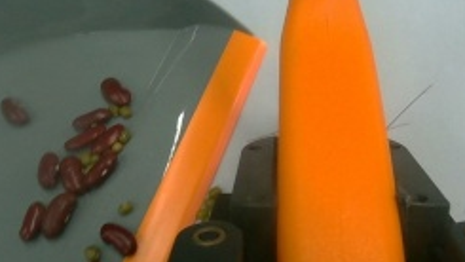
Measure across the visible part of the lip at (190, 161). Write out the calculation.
Actual size ≈ 1.8 cm
Endpoints: (174, 154), (216, 173)
Size in pixels = √((216 − 174)² + (173 − 154)²) = 46 px
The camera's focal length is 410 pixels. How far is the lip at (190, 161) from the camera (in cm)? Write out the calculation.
Distance from the camera = focal length × actual size / size in pixels = 410 × 1.8 / 46 = 16.0 cm
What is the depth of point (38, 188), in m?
0.163
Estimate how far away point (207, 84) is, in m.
0.177
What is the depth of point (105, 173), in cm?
16.4
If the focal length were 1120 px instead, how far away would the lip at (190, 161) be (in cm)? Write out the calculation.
Distance from the camera = focal length × actual size / size in pixels = 1120 × 1.8 / 46 = 43.8 cm
